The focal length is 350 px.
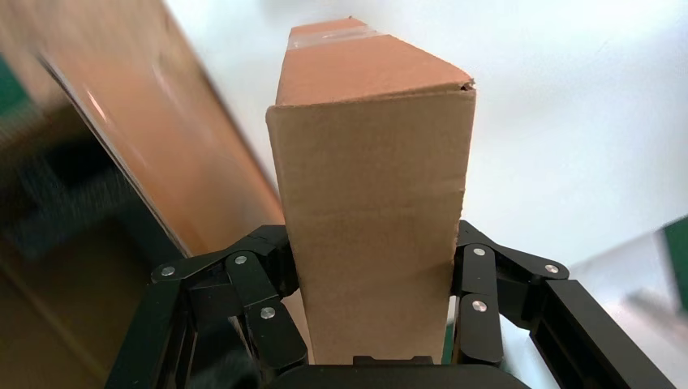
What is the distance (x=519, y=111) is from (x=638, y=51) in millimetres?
142

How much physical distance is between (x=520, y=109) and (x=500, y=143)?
0.043 metres

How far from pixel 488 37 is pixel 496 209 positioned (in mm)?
203

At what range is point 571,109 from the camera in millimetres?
407

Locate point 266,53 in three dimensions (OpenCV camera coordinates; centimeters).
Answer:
(-8.2, -15.2, 36.7)

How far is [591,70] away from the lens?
0.394 meters

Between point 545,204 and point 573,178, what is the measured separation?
4.5cm

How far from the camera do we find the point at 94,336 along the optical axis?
0.442 meters

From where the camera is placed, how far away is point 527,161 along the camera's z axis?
426 millimetres

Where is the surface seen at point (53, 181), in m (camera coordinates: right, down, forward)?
(-0.291, -0.017, 0.349)

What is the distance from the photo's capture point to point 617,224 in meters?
0.466

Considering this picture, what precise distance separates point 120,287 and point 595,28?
66.0cm

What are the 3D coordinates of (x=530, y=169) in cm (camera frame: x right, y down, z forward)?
(22.6, -3.6, 43.0)

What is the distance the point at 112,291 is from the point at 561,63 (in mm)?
623

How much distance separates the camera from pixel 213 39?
0.360 m

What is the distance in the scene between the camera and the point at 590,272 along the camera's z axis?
0.497 meters

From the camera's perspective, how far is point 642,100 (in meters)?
0.409

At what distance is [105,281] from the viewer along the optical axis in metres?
0.466
